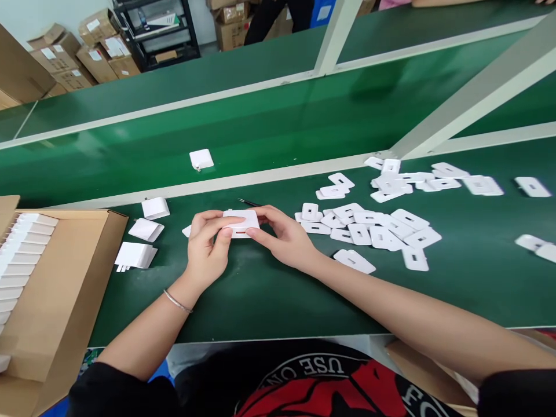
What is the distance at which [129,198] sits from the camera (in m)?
0.36

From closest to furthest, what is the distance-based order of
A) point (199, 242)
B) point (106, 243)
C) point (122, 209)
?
point (199, 242), point (106, 243), point (122, 209)

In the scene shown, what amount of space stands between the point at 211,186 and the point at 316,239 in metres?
0.26

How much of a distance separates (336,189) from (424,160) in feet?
0.60

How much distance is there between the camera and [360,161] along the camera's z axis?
0.47 meters

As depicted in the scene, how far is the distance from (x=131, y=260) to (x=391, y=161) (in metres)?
0.56

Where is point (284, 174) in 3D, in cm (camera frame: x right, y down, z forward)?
(1.1, -9.9, 43.6)

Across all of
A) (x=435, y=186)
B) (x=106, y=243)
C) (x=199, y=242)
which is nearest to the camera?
(x=199, y=242)

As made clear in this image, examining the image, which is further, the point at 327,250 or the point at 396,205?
the point at 396,205

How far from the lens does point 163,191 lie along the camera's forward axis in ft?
1.25

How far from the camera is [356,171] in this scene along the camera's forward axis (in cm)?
45.7

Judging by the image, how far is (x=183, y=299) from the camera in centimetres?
23.0

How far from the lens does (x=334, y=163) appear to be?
0.46 metres

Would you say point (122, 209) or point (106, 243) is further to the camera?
point (122, 209)

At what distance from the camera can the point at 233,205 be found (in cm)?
38.4

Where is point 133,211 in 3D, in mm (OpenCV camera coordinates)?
(-325, 8, 346)

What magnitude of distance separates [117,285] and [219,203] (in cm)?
30.0

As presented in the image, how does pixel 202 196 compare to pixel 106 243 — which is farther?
pixel 202 196

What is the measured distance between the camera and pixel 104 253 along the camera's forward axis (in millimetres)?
256

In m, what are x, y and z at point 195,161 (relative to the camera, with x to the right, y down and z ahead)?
(-0.191, -0.153, 0.408)

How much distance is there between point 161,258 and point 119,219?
0.14 meters

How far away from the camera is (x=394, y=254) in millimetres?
382

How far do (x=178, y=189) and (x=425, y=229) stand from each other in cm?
46.9
